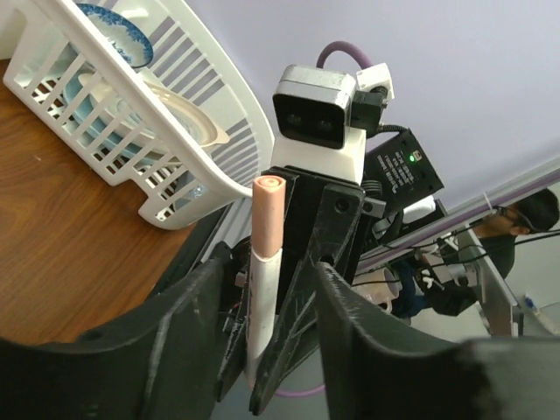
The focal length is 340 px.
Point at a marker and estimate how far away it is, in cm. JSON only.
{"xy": [269, 188], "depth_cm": 11.9}
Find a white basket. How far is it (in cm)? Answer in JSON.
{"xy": [191, 65], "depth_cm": 62.9}
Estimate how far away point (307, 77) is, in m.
0.182
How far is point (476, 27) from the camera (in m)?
0.527
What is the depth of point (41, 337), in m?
0.314
